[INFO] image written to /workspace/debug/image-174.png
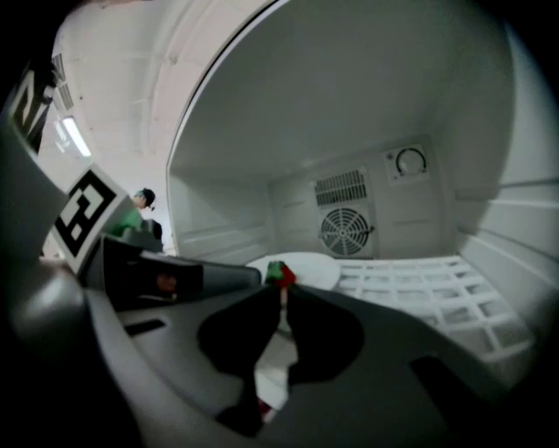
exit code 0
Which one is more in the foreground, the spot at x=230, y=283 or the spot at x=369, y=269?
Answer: The spot at x=230, y=283
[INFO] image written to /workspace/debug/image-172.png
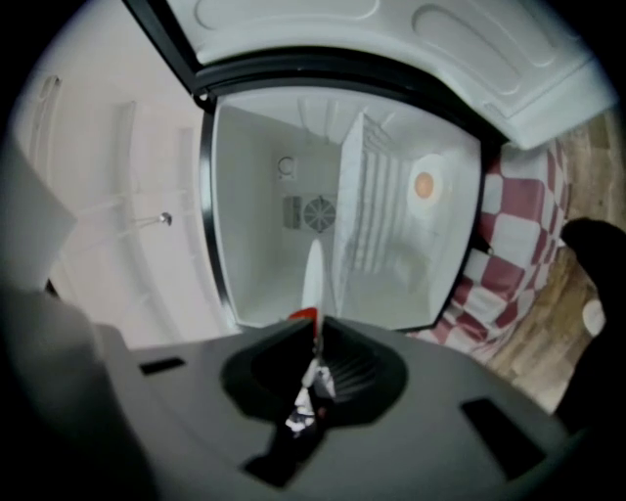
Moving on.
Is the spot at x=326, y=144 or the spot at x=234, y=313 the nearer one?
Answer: The spot at x=234, y=313
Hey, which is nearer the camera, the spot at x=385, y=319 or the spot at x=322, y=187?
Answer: The spot at x=385, y=319
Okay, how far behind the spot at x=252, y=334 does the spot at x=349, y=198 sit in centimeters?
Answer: 16.5 centimeters
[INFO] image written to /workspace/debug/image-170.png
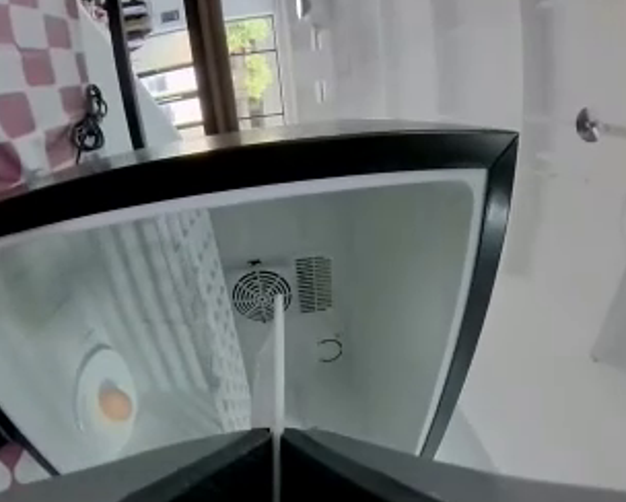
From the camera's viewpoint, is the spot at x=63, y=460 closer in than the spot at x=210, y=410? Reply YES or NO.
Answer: YES
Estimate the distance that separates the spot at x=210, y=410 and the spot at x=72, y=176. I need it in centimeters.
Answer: 41.0 centimeters
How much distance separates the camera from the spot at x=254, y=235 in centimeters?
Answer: 38.2 centimeters
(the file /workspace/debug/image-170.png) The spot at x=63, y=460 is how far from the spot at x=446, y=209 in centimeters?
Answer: 46.6 centimeters
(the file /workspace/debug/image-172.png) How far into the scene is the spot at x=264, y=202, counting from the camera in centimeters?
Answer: 32.9 centimeters
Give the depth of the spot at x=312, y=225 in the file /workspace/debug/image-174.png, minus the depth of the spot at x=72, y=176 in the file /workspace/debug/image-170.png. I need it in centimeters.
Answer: 10.6 centimeters
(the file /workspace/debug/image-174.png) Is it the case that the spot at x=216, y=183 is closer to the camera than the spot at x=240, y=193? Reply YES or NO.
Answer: YES
